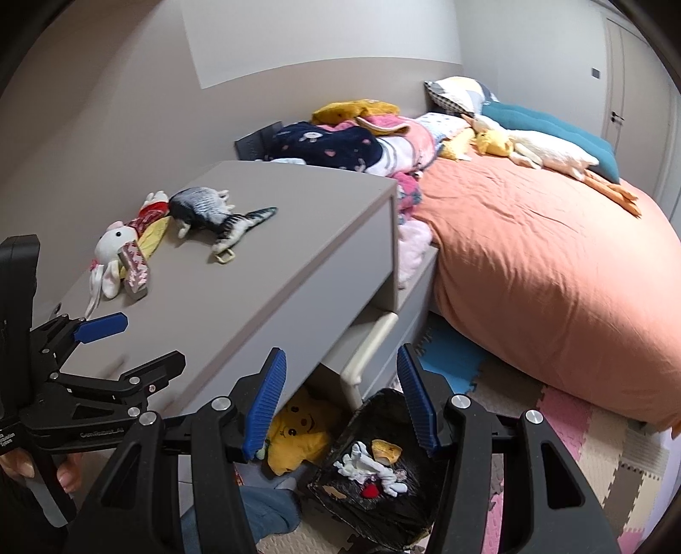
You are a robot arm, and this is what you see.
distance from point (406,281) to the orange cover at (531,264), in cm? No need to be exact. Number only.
38
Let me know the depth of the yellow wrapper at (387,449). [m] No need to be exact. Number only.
0.70
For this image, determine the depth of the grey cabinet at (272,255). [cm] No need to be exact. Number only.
28
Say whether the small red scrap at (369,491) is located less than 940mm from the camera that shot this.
Yes
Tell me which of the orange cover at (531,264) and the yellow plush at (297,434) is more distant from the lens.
yellow plush
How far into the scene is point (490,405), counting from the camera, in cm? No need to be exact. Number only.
75
